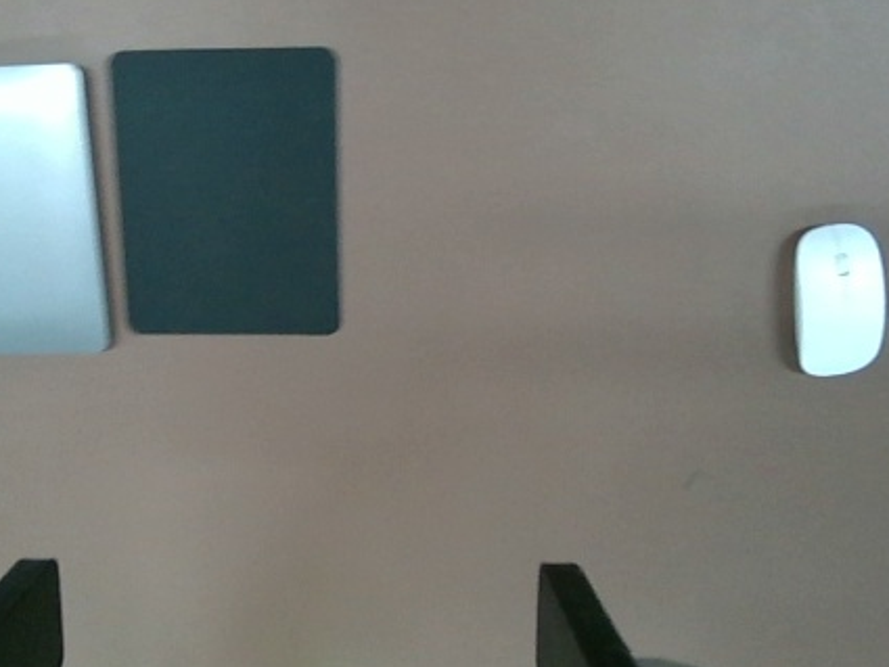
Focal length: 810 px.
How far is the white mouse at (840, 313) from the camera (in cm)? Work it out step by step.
Real size: about 10.8 cm
Opposite edges: (840, 224), (840, 373)
Size in the image = 373 - 224 = 149 px
Distance = focal length * real size / size in the image = 810 * 10.8 / 149 = 58.7 cm
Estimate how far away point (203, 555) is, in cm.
66.1
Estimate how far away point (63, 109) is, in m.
0.57
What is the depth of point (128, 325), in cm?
61.7
